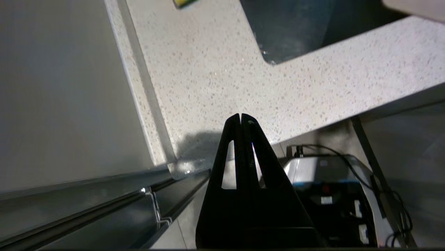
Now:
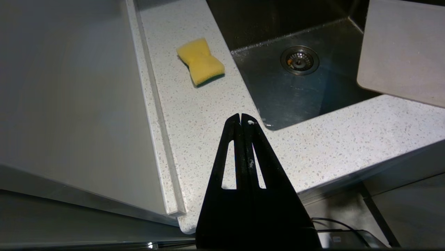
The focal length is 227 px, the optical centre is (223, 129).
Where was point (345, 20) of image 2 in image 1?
out of view
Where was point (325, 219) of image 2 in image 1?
[314, 145]
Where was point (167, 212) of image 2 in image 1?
[155, 163]
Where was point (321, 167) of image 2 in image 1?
[325, 107]
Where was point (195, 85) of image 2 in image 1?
[177, 6]
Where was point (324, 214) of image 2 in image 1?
[313, 140]
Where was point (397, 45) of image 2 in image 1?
out of view
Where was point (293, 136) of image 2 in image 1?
[297, 71]
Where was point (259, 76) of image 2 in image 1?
out of view
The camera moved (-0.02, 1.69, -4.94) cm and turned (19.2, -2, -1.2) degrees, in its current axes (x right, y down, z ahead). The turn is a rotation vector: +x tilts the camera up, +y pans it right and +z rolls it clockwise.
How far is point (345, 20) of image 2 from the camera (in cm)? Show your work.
Match in image 1: out of view, so can't triangulate
Depth ≈ 75.8 cm
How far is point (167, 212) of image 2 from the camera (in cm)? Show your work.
Match in image 1: (155, 163)
Lens distortion: small
With the camera's turn undone = (155, 163) rotated by (-19.2, 2, 1.2) degrees = (155, 246)
Disparity in y = 246 − 212 = 34 px
Pixels from centre = 246 − 129 = 117 px
Depth = (focal length × move down − pixels from centre × move ahead) / disparity = (227 × 1.69 − 117 × (-4.94)) / 34 = (383.63 − (-577.98)) / 34 = 961.61 / 34 = 28.3 cm
